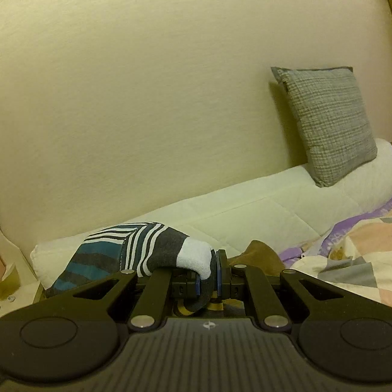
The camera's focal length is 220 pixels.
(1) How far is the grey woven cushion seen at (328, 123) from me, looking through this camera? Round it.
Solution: 60 cm
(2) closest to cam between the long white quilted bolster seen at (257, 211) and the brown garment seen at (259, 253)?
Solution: The brown garment
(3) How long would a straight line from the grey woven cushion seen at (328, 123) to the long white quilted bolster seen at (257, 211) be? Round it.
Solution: 37 cm
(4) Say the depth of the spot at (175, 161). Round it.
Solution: 64 cm
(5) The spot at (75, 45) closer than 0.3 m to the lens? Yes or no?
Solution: No
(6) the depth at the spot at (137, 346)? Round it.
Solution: 5 cm
